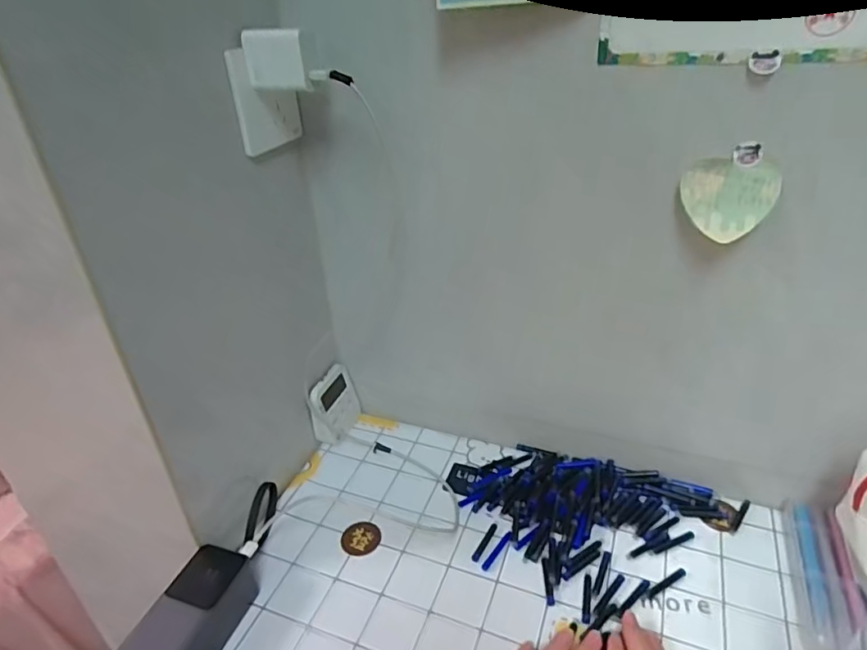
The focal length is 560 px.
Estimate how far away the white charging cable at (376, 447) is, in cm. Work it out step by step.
Edges: (245, 526), (458, 500)
True span ≈ 23.2 cm
Span in the image = √((458 - 245)² + (526 - 500)²) = 215 px
Distance from the camera = focal length × true span / span in the image = 560 × 23.2 / 215 = 60.4 cm
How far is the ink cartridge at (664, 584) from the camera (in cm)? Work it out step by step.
Edges: (646, 597), (684, 570)
True span ≈ 4.3 cm
Span in the image = √((684 - 646)² + (597 - 570)²) = 47 px
Distance from the camera = focal length × true span / span in the image = 560 × 4.3 / 47 = 51.2 cm
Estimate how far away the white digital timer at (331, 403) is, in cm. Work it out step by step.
Edges: (334, 363), (334, 443)
True span ≈ 9.8 cm
Span in the image = 443 - 363 = 80 px
Distance from the camera = focal length × true span / span in the image = 560 × 9.8 / 80 = 68.6 cm
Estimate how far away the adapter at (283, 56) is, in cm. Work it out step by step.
Edges: (244, 58), (318, 58)
True span ≈ 6.1 cm
Span in the image = 318 - 244 = 74 px
Distance from the camera = focal length × true span / span in the image = 560 × 6.1 / 74 = 46.2 cm
